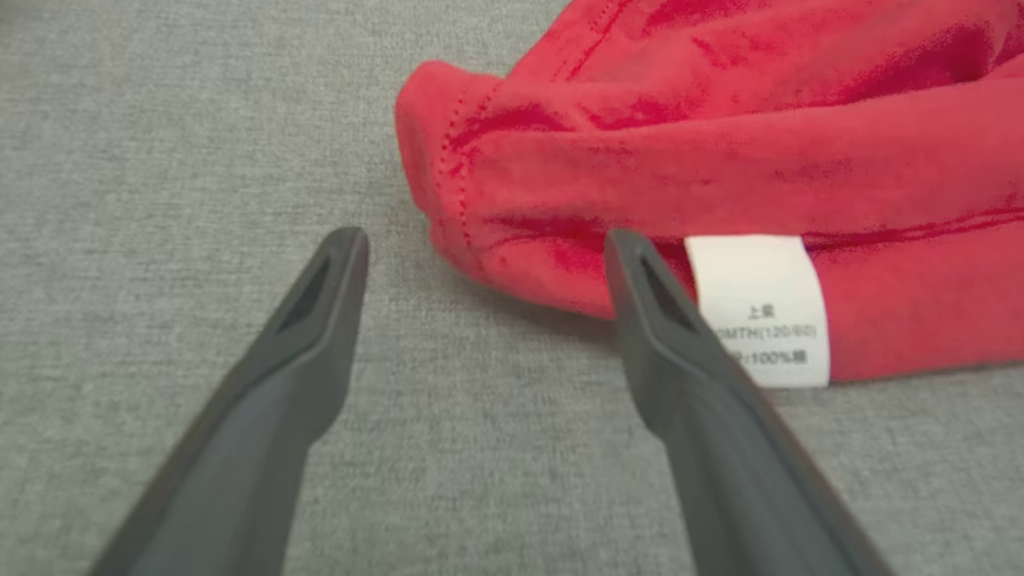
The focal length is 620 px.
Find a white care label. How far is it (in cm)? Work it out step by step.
Location: (757, 284)
Edge pixels: (746, 236), (780, 387)
Apparent size = sqrt((780 - 746)^2 + (387 - 236)^2) = 155 px
True size: about 3.1 cm
Distance = focal length * true size / apparent size = 620 * 3.1 / 155 = 12.4 cm
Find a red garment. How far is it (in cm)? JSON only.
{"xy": [944, 118], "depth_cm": 14.4}
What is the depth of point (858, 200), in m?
0.138
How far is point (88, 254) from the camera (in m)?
0.139
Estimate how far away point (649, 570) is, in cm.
11.6
